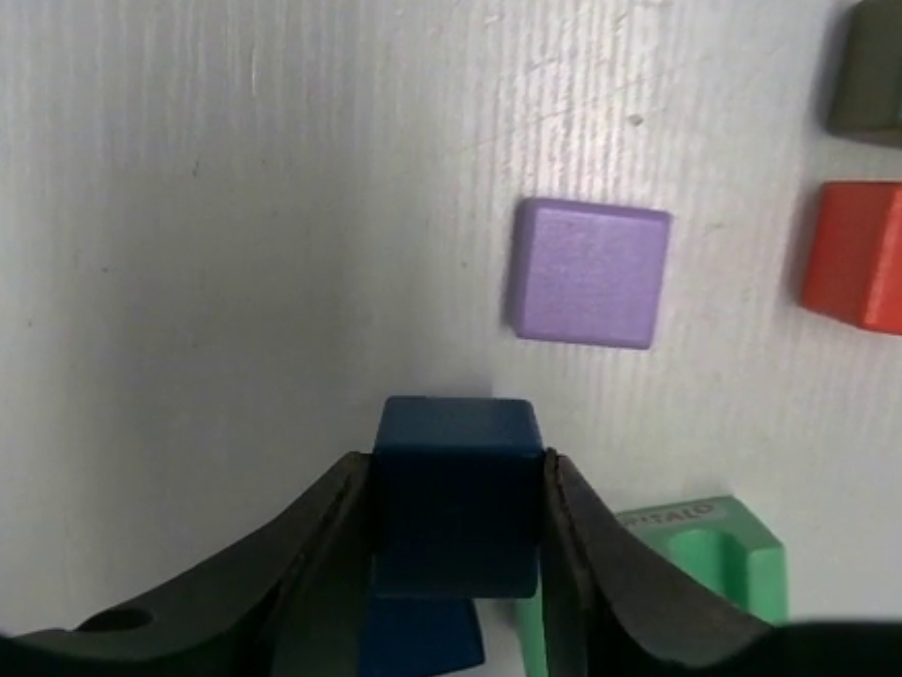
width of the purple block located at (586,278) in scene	3.1 cm
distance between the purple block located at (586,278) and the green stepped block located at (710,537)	6.6 cm
